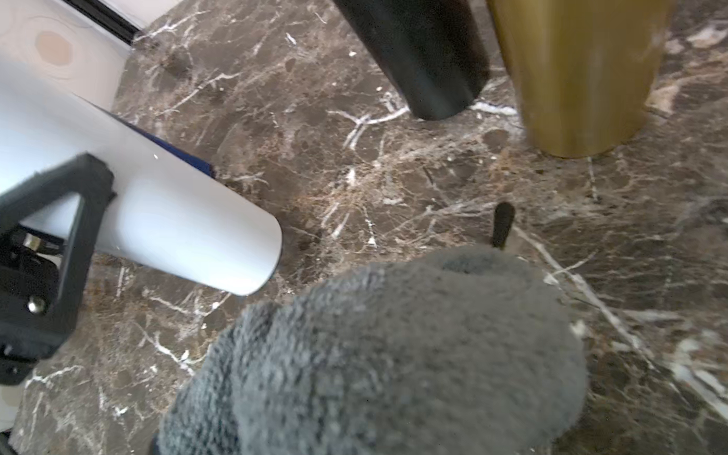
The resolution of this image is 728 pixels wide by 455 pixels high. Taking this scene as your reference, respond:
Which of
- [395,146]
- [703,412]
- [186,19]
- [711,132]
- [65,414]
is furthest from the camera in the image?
[186,19]

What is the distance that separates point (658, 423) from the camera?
16.7 cm

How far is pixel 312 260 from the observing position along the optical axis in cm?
29.2

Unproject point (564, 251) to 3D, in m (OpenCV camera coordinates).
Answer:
(0.111, 0.012, 0.202)

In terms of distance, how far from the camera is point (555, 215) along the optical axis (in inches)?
8.24

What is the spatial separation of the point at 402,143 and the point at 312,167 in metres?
0.090

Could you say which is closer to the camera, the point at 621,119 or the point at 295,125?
the point at 621,119

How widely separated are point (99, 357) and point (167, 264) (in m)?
0.341

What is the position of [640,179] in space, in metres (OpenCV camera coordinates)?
(0.145, -0.024, 0.194)

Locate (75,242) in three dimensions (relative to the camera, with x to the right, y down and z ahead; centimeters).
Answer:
(-13.0, 0.6, 14.8)

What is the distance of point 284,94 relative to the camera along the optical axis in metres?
0.371

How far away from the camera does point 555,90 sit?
0.165 metres

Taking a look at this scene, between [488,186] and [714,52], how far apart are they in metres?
0.124

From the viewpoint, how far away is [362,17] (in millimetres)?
186

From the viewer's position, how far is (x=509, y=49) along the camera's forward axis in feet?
0.514

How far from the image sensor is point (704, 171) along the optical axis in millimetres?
182

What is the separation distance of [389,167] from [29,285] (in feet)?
0.734

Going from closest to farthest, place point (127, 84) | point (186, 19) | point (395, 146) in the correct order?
point (395, 146), point (186, 19), point (127, 84)

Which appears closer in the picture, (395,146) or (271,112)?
(395,146)

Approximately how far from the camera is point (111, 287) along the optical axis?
0.457 meters

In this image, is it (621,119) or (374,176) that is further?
(374,176)

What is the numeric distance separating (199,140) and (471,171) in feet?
1.162

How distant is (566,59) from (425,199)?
0.123 meters
